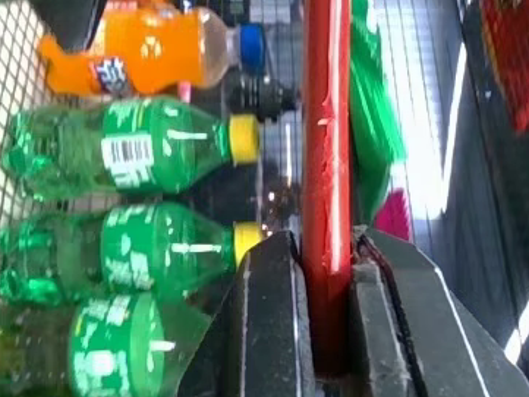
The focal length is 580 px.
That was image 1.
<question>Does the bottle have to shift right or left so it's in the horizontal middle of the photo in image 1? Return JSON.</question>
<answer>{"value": "right"}</answer>
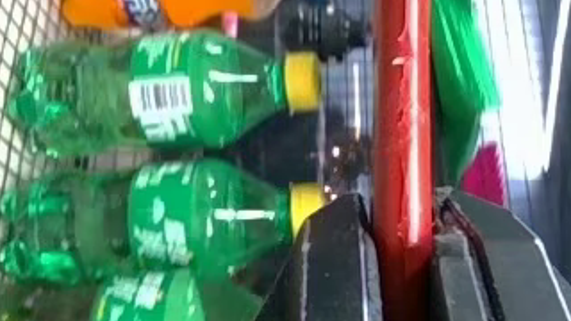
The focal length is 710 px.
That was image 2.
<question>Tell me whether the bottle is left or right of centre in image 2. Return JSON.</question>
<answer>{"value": "left"}</answer>
